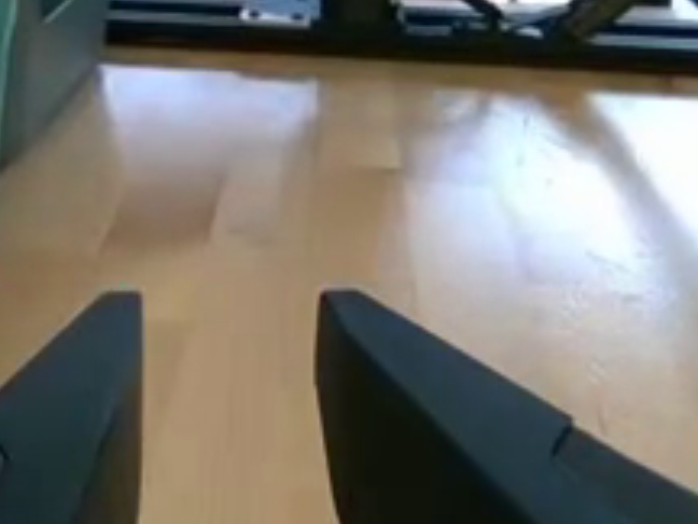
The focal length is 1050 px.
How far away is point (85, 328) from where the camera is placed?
9.1 centimetres

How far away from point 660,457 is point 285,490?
0.410ft

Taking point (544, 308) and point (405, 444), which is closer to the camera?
point (405, 444)

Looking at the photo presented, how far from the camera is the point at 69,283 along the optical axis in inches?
17.06

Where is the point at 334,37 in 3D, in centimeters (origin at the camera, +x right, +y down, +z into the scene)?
(-1.2, -15.8, 73.9)

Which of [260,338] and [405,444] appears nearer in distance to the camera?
[405,444]

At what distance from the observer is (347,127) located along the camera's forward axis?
0.621m

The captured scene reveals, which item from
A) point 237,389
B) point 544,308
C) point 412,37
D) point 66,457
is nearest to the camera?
point 66,457

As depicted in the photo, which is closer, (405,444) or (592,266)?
(405,444)

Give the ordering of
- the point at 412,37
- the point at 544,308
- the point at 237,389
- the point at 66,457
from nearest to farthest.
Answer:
the point at 66,457 < the point at 237,389 < the point at 544,308 < the point at 412,37

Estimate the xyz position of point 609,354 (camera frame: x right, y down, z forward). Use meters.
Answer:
(0.095, 0.033, 0.430)

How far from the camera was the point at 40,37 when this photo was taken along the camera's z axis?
1.735ft

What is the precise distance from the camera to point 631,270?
0.495m

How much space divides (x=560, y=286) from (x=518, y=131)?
0.188 metres

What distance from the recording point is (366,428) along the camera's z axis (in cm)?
9.3

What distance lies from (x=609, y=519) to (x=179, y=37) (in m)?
0.699

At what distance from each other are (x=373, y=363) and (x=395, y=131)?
1.785 feet

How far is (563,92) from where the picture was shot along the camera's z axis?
70.9cm

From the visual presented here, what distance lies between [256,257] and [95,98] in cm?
22.2

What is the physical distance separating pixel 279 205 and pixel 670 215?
190 mm

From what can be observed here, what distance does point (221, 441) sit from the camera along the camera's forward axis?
13.81 inches

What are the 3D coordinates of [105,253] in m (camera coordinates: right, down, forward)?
(-0.110, -0.003, 0.461)

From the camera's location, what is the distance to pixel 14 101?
1.689 feet
